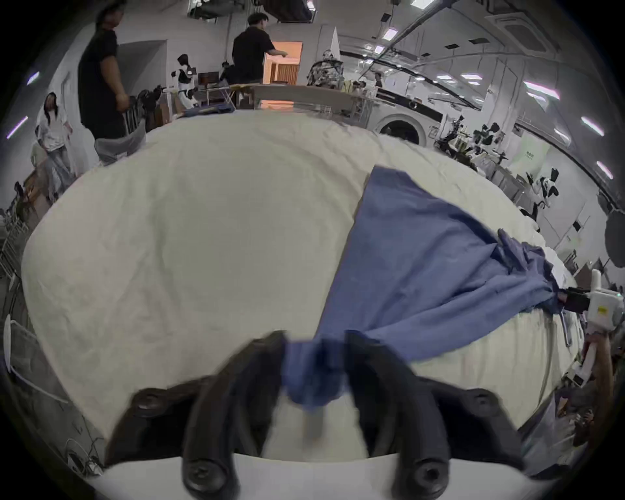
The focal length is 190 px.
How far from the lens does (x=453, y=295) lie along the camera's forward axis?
18.9 cm

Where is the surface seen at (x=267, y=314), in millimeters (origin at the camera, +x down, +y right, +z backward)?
(54, -38, -147)

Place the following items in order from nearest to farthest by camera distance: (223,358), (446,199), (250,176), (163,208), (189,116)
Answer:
1. (223,358)
2. (163,208)
3. (250,176)
4. (446,199)
5. (189,116)

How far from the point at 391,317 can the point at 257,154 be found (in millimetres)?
360

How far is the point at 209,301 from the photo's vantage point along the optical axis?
0.463ft

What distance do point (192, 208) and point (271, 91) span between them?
1.270 meters

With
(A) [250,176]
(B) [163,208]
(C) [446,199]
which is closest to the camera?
(B) [163,208]

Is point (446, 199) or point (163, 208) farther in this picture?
point (446, 199)

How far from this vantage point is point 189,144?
13.93 inches

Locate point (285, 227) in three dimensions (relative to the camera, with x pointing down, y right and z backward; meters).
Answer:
(-0.027, -0.032, -0.213)

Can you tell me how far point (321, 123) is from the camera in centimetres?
65.0

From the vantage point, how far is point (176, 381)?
0.094m

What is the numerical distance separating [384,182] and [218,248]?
301 millimetres

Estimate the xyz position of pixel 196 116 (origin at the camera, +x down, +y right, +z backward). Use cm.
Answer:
(-62.6, -54.0, -60.2)

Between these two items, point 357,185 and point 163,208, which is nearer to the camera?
point 163,208

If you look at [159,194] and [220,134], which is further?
[220,134]

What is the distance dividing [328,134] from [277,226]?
1.530ft

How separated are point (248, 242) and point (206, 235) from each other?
0.050m

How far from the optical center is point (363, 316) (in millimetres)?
163

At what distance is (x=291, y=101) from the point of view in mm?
1045

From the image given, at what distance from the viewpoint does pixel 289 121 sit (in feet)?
1.978

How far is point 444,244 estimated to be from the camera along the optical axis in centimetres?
24.1

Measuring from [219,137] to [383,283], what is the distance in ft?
1.648
